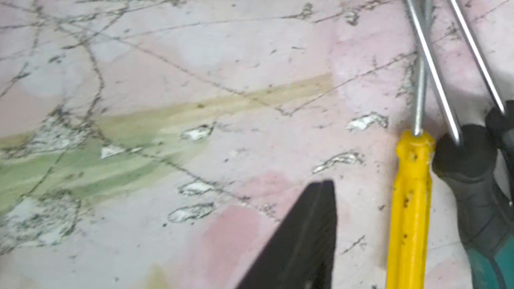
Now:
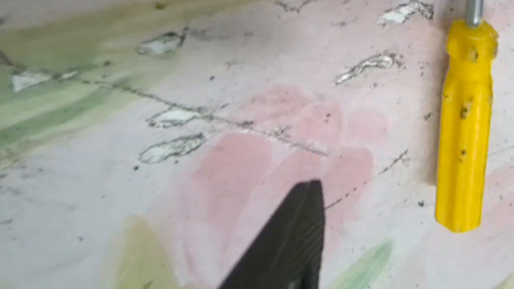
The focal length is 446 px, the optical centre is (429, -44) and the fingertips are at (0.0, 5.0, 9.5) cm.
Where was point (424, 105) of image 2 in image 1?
[379, 198]
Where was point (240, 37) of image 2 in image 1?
[249, 131]
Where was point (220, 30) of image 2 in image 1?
[237, 125]
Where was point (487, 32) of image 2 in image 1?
[425, 140]
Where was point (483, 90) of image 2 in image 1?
[421, 185]
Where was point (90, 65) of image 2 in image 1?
[150, 144]
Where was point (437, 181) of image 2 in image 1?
[387, 265]
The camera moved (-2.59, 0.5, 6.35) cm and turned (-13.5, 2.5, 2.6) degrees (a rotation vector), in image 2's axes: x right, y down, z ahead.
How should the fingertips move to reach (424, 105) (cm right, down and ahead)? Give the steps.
Same point in image 1: (379, 198)
Lens distortion: small
Without the rotation = (379, 198) rotated by (13.5, -2.5, -2.6) degrees = (372, 78)
Parallax in x = 372 - 424 = -52 px
Pixels from centre = 372 - 429 = -57 px
Depth = (focal length * move right - pixels from centre * move ahead) / parallax = (446 * (-2.59) - (-57) * 6.35) / (-52) = (-1155.14 - (-361.95)) / (-52) = -793.19 / (-52) = 15.3 cm
Right of the camera ≈ -0.2 cm
Down from the camera ≈ 4.8 cm
Offset = (right, down, depth) - fingertips = (-0.2, 4.8, 15.3) - (0.0, 5.0, 9.5) = (-0.2, -0.2, 5.8) cm
Between the fingers? no
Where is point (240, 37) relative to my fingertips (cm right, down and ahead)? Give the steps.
Same point in image 1: (249, 131)
Lens distortion: small
Without the rotation = (249, 131) rotated by (13.5, -2.5, -2.6) degrees = (244, 28)
Parallax in y = 28 - 37 = -9 px, too small to triangulate
Estimated depth ≈ 12.1 cm
Right of the camera = (x - centre x) * depth / focal length = (240 - 429) * 12.1 / 446 = -5.1 cm
Down from the camera = (y - centre y) * depth / focal length = (37 - (-44)) * 12.1 / 446 = 2.2 cm
Offset = (right, down, depth) - fingertips = (-5.1, 2.2, 12.1) - (0.0, 5.0, 9.5) = (-5.1, -2.8, 2.6) cm
Between the fingers? no
